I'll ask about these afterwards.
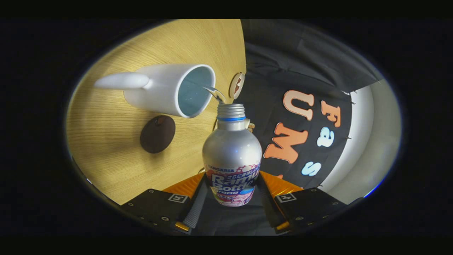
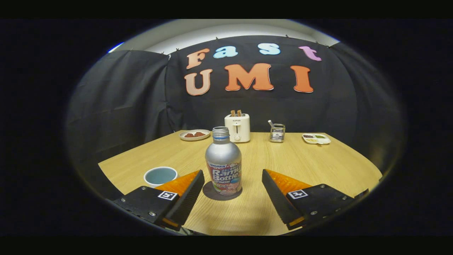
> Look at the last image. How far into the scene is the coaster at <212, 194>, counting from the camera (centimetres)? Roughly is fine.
About 25 centimeters from the camera.
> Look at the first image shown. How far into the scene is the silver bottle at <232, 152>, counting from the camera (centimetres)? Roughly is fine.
About 10 centimeters from the camera.
